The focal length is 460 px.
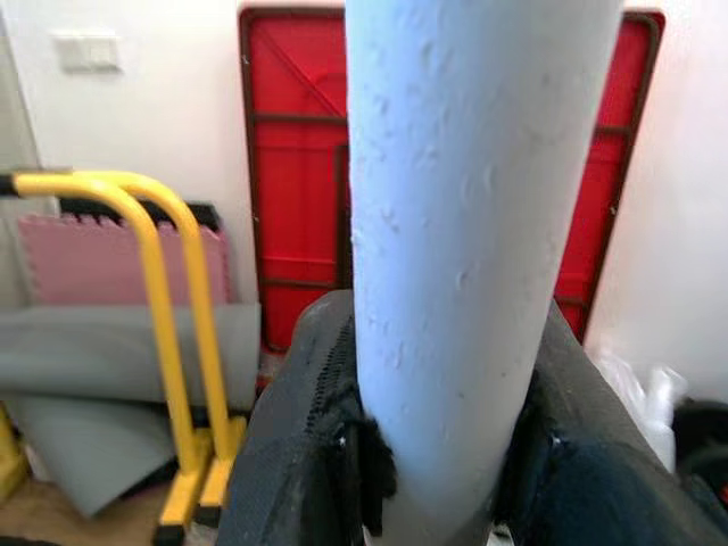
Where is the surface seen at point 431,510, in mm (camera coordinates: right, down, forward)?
(10, 34, 64)

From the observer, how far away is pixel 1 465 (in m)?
1.019

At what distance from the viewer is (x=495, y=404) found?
0.059 m

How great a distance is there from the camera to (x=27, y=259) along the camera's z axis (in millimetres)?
1164

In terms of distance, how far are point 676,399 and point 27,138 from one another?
1655 millimetres

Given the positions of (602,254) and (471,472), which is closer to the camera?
(471,472)

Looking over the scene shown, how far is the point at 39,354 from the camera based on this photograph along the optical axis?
92.4cm

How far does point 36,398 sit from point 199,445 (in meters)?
0.346

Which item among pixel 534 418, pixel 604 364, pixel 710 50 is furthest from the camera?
pixel 604 364

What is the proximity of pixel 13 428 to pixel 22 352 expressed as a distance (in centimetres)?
24.1

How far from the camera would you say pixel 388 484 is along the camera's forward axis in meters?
0.064

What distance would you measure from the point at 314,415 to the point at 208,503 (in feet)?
3.483

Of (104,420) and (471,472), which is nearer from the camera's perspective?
(471,472)

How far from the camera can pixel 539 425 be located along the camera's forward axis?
0.198 ft

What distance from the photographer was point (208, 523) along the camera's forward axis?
0.934 metres

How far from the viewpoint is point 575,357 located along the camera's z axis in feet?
0.228

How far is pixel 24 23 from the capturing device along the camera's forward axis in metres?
1.035

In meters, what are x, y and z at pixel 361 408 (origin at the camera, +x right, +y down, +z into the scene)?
(0.000, 0.019, 0.063)

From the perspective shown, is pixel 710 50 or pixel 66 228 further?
pixel 66 228

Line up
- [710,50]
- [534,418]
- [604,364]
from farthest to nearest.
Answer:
[604,364], [710,50], [534,418]

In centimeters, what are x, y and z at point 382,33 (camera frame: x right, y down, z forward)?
(0.2, -2.7, 5.2)
